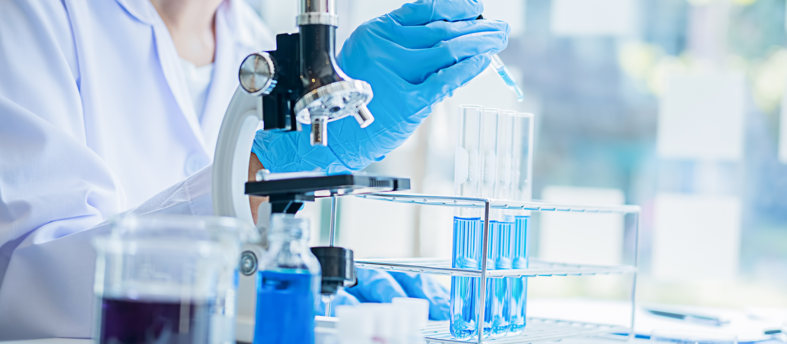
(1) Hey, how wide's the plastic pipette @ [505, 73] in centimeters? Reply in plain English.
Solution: It measures about 0.8 cm.
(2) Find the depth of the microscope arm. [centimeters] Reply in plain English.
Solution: 57.0 cm, roughly.
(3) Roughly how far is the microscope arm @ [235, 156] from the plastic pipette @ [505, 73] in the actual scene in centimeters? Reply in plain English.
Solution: I get 20.9 cm.
